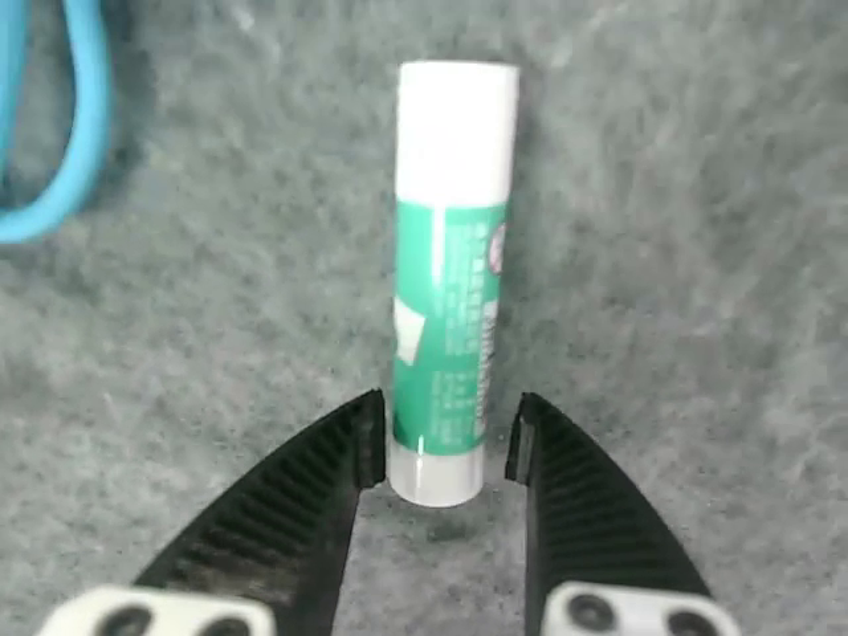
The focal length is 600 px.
What's the span of the green-and-white glue stick along its longest direction?
Answer:
80 millimetres
